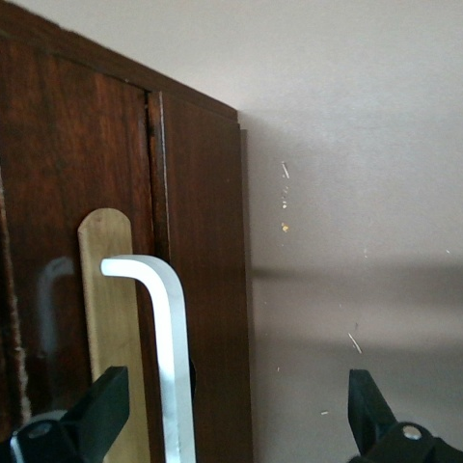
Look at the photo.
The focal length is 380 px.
> Up or down from the gripper's aim in the wrist cam: how far to the white handle?
up by 5.0 centimeters
> teleop check: sideways distance from claw to the white handle?
left by 3.6 centimeters
